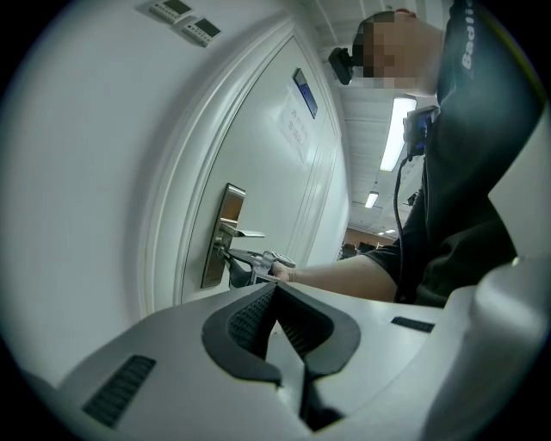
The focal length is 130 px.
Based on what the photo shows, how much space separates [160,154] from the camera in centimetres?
19.1

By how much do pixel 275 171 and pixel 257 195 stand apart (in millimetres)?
135

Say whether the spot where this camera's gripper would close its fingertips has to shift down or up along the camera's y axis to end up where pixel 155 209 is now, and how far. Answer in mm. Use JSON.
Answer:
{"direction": "up", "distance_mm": 73}

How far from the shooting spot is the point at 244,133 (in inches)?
13.60

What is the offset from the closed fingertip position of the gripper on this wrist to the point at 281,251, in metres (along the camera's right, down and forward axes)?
(0.031, 0.130, 0.619)

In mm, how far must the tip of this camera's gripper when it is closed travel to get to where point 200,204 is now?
294

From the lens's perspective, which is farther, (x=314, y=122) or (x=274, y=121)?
(x=314, y=122)

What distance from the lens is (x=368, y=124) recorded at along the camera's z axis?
1.18m

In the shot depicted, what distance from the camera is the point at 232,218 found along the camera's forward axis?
387 millimetres

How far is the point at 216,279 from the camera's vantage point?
392mm

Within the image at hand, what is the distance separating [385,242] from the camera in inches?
165.94

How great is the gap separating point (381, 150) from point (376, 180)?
96.2cm

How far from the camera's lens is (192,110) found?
0.651ft

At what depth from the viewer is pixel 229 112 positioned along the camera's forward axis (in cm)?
28.1

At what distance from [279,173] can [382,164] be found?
5.518ft

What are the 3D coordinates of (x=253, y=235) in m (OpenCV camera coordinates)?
(-0.066, 0.048, 0.395)

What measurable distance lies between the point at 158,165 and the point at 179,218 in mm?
122

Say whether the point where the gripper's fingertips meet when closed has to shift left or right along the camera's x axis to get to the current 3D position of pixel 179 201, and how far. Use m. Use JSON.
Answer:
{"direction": "left", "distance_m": 0.219}

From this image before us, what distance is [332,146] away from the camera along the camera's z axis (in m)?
1.03

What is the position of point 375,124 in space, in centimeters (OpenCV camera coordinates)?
(121.2, -115.2, 111.9)

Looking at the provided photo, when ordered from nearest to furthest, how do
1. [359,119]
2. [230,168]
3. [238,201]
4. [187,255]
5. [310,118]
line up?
[187,255] → [230,168] → [238,201] → [310,118] → [359,119]

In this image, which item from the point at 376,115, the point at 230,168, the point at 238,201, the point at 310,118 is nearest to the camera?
the point at 230,168

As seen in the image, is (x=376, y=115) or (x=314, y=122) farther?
(x=376, y=115)

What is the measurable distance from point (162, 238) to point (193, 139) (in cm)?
22.4

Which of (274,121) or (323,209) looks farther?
(323,209)

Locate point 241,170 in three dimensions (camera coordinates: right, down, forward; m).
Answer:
(-0.104, -0.152, 0.381)

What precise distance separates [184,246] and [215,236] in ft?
0.30
